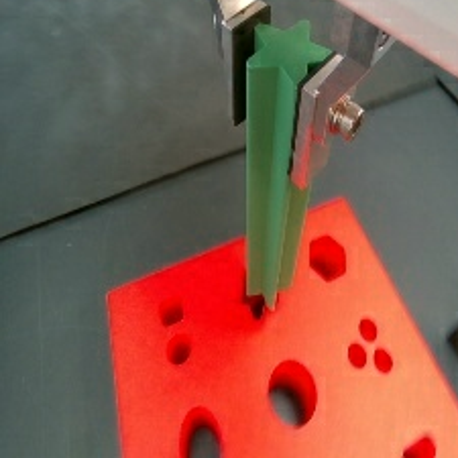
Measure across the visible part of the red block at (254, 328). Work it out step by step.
Real span ≈ 24.3 cm
Opposite edges: (110, 328), (416, 328)
Apparent span = 416 − 110 = 306 px
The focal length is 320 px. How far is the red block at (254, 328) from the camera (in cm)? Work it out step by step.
Depth = focal length × real span / apparent span = 320 × 24.3 / 306 = 25.4 cm
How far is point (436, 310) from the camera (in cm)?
32.3
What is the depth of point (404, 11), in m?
0.069
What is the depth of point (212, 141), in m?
0.395
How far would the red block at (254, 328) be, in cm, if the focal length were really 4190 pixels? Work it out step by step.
Depth = focal length × real span / apparent span = 4190 × 24.3 / 306 = 332.7 cm
